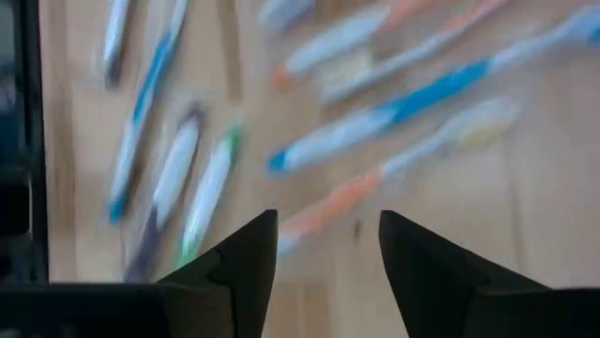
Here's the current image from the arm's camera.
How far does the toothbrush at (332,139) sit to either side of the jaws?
0.6 cm right
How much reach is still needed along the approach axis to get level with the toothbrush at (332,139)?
5.7 cm
